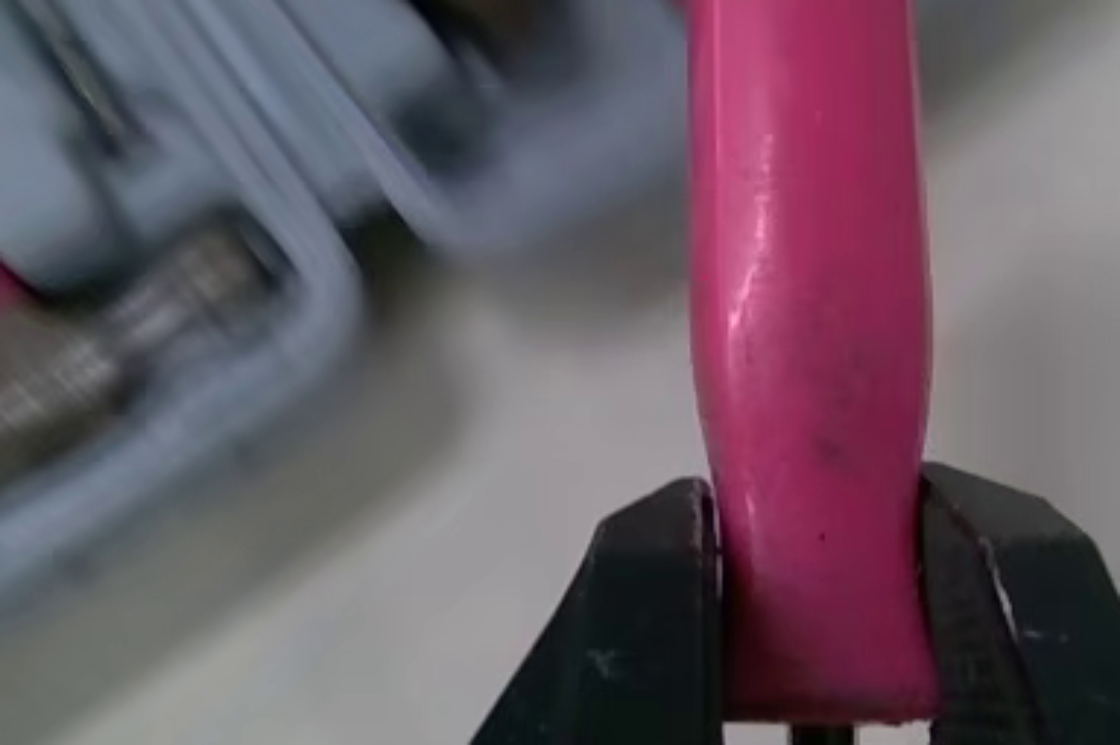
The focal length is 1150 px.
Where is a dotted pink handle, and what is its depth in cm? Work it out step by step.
Position in the image: (808, 299)
Endpoints: (693, 249), (924, 245)
Size in pixels = √((924 - 693)² + (249 - 245)²) = 231 px
Actual size ≈ 2.0 cm
Distance from the camera = focal length · actual size / size in pixels = 1150 · 2.0 / 231 = 10.0 cm
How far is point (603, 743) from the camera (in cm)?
6.4
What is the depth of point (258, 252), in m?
0.15
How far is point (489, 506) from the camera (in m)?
0.15
